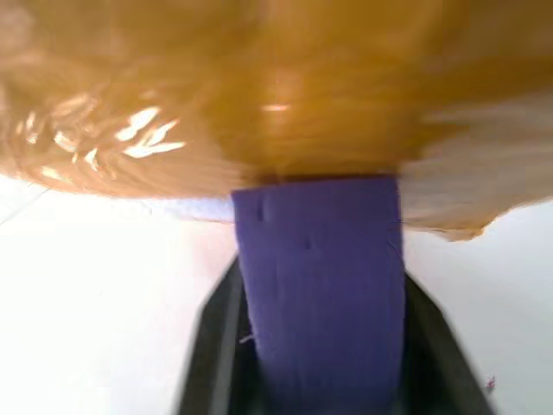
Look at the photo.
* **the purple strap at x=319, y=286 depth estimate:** 5.5 centimetres
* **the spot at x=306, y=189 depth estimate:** 5.5 centimetres
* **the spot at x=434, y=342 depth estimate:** 6.1 centimetres
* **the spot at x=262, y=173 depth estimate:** 6.2 centimetres
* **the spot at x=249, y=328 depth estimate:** 6.3 centimetres
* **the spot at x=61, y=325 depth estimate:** 21.3 centimetres
